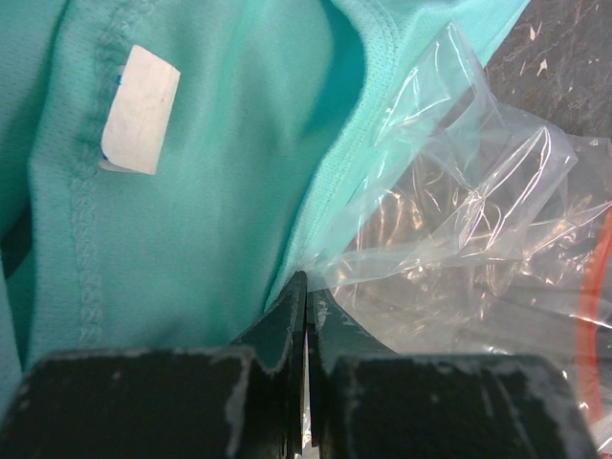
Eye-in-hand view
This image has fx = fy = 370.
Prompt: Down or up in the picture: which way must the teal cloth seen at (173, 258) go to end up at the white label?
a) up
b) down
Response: a

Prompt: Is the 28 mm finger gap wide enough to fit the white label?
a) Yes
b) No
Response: a

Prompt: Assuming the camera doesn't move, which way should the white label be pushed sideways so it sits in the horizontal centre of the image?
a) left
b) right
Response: b

